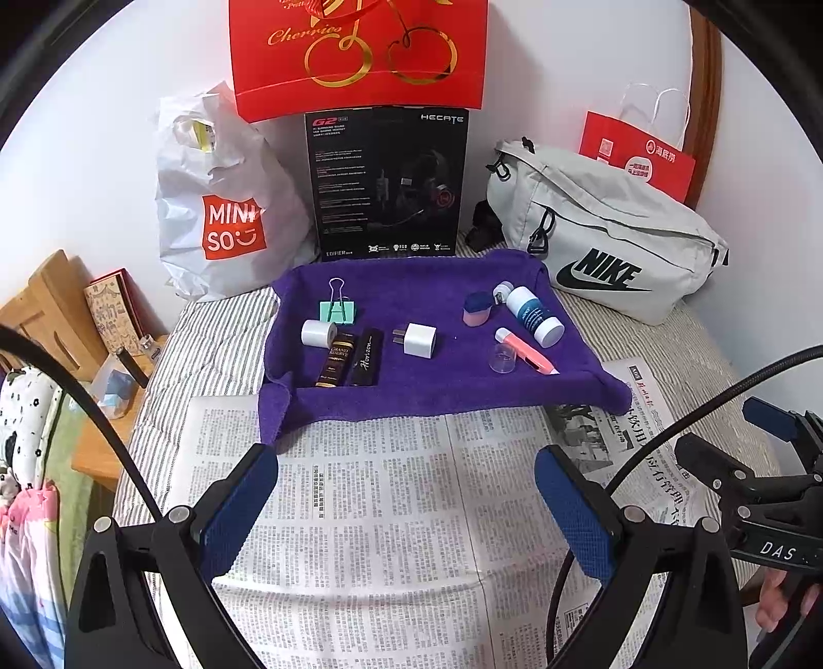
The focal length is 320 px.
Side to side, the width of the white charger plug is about 32mm.
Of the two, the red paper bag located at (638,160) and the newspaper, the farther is the red paper bag.
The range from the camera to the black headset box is 379mm.
